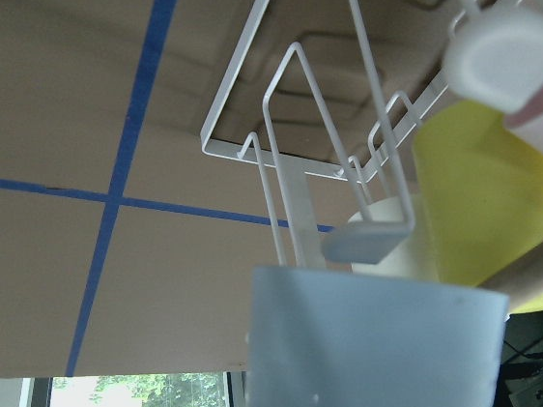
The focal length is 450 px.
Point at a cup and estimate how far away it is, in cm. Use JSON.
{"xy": [372, 367], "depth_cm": 10.5}
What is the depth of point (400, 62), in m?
0.272
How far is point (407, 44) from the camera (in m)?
0.262
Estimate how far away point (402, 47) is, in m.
0.263
